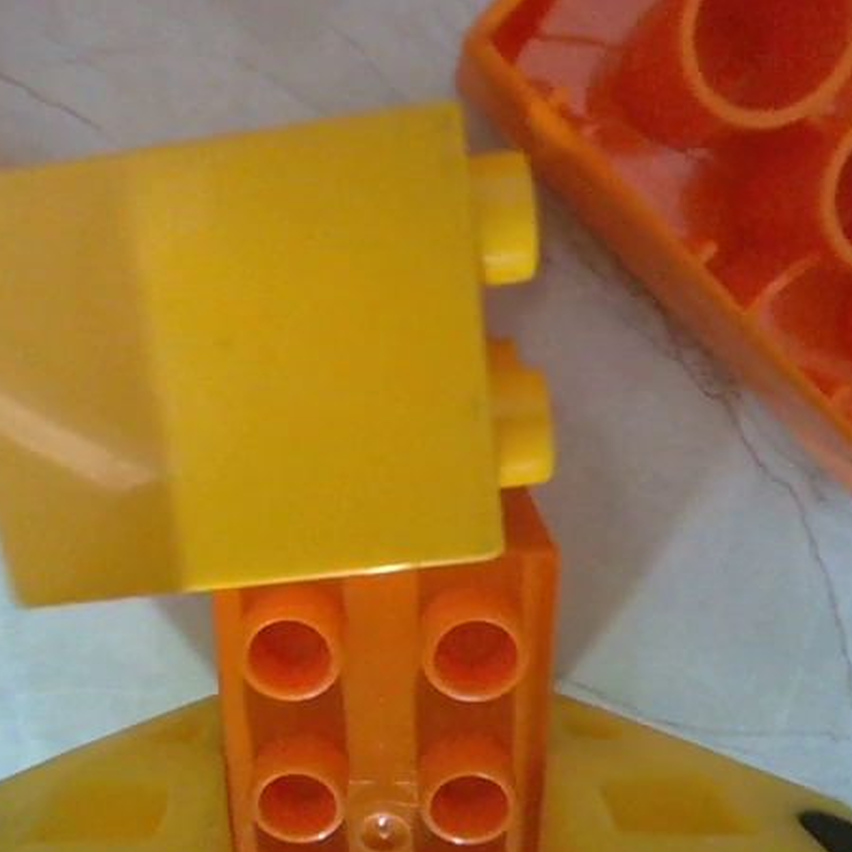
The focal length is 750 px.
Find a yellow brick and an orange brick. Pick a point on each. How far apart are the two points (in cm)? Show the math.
Yellow brick: at (228, 395), depth ≈ 5.2 cm
Orange brick: at (380, 737), depth ≈ 7.1 cm
Offset across the image ≈ 3.3 cm
Depth offset = 7.1 − 5.2 = 1.9 cm
Straight-line distance = √(offset across the image² + depth offset²) = √(3.3² + 1.9²) = 3.8 cm
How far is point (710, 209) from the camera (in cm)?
7.3
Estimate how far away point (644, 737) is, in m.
0.076
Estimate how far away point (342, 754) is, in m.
0.072
